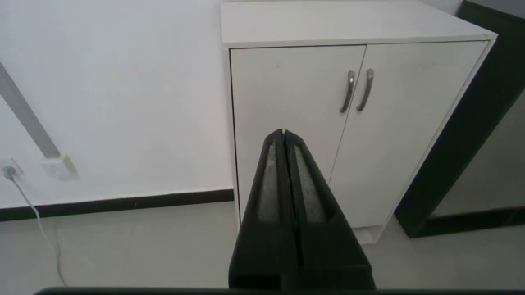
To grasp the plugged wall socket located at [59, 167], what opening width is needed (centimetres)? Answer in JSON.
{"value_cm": 8.8}
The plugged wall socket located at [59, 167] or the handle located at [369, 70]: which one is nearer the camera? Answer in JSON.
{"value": "handle"}
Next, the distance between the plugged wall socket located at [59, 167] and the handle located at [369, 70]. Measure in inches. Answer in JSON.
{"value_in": 39.8}
